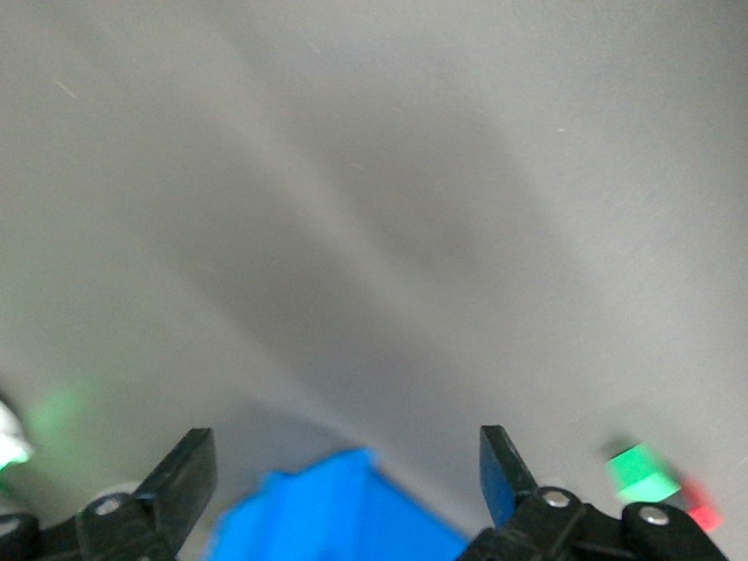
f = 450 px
how far in front of the tool tip is the green cube near <641, 469>, along the approach
Measure in centimetres. Round it. Just the number.
Answer:
24
Could you work out how far sideways the hand must move to line up with the green cube near <641, 469>? Measure in centimetres. Round it.
Answer:
right 26
vertical offset, wrist-cam image, gripper line to the green cube near <641, 469>
Measure in centimetres. Round it.
Answer:
down 13
